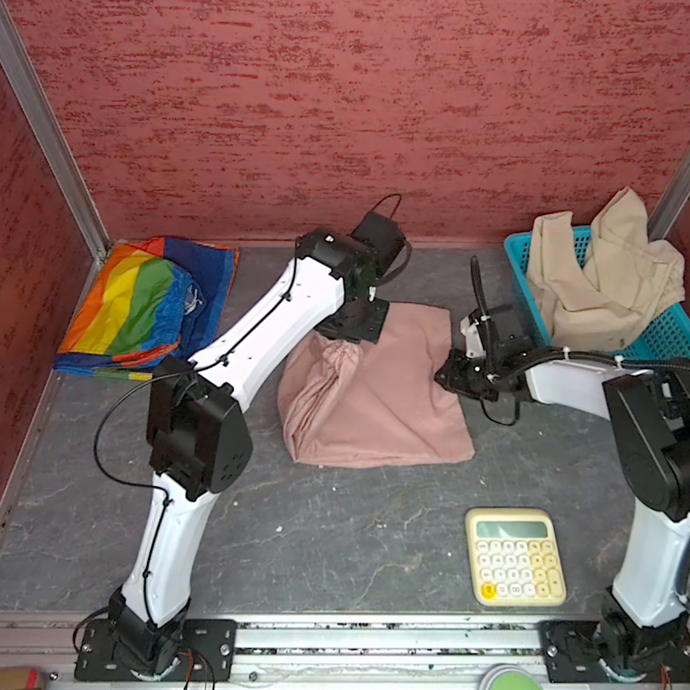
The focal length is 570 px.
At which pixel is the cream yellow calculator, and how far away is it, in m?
(514, 554), 0.816 m
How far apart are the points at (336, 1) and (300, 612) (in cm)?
89.4
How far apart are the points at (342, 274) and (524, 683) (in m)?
0.562
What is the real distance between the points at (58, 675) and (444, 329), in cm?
78.0
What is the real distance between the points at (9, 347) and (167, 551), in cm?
54.0
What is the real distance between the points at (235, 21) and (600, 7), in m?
0.574
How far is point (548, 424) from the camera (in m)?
0.979
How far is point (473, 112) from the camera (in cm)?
103.2
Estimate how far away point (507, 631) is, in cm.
78.5
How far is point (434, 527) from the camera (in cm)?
86.4
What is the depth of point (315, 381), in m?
0.894
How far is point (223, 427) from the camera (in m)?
0.517
